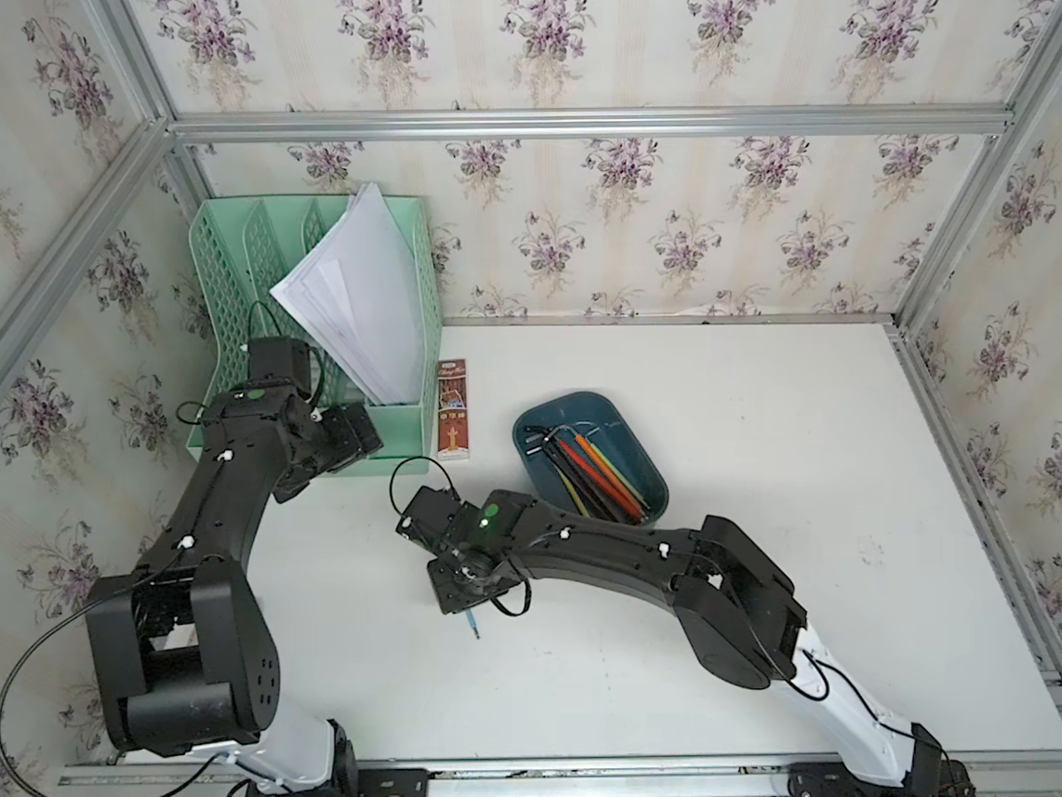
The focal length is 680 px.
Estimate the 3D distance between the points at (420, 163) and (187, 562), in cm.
74.3
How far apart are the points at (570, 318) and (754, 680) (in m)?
0.818
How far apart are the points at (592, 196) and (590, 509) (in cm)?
49.7
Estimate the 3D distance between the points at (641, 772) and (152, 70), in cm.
107.4
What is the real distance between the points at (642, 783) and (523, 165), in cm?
85.3
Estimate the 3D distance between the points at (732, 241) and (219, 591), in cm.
96.7
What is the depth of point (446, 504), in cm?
72.3
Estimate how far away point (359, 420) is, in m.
0.821
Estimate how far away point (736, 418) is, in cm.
109.6
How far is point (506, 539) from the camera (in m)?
0.647
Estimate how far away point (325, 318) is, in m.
0.928
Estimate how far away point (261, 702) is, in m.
0.472
